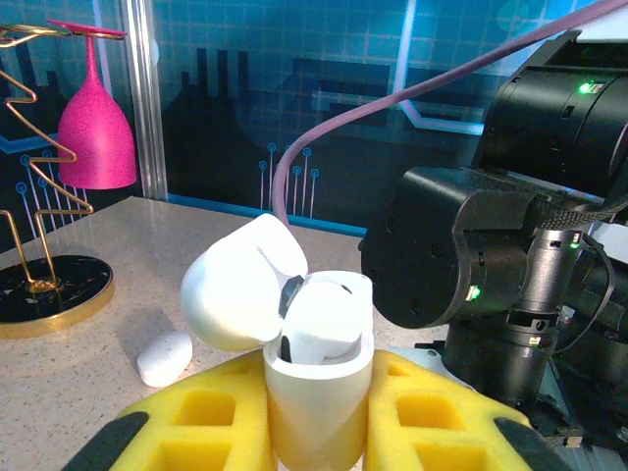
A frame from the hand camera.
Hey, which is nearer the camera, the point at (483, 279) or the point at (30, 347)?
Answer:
The point at (483, 279).
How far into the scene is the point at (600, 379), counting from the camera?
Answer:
Around 15.2 inches.
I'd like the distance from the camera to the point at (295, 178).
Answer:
Around 30.3 inches.
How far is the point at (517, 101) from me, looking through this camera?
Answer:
Around 7.8 inches.
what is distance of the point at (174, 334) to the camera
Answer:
Around 15.6 inches.
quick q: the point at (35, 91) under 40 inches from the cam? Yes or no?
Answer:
Yes.
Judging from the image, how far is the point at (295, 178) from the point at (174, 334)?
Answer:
Around 17.5 inches.
